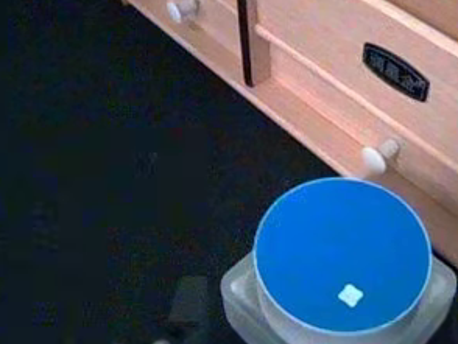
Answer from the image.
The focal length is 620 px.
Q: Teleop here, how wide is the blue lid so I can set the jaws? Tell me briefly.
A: Looks like 5 centimetres.
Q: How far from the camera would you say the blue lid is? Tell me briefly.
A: Around 18 centimetres.
